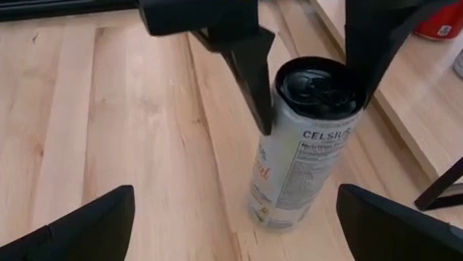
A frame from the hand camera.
How far ahead of your fingertips is the red can at pixel (444, 26), counting only the way the gripper faces? (Unit: cm) Spell it out. -> Thirty-one centimetres.
How far ahead of your fingertips is the shelf board at pixel (444, 112), counting only the way the gripper faces? (Unit: cm) Spell it out. -> Twenty-two centimetres.
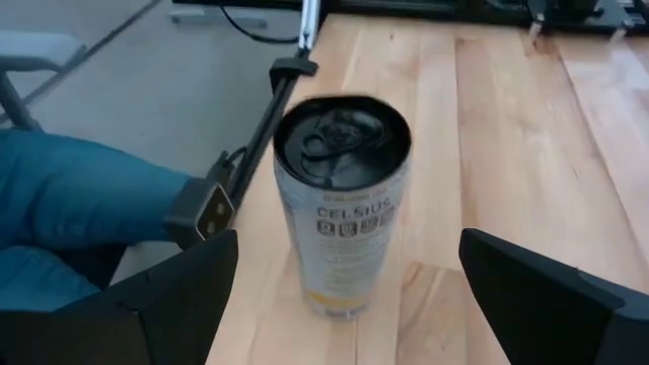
How far ahead of your fingertips is the can at pixel (343, 140), counting only the way the gripper faces? (Unit: cm) Spell it out. -> Three centimetres.
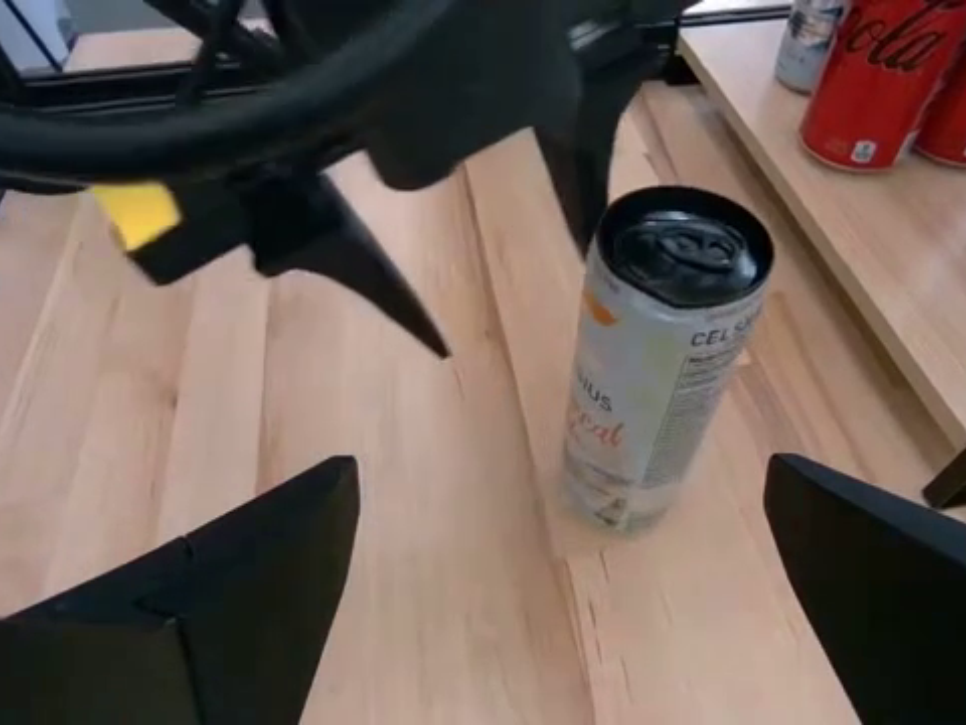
How far ahead of your fingertips is the red can at pixel (900, 37), counting only the way the gripper faces? (Unit: cm) Spell it out. -> Twenty-eight centimetres.
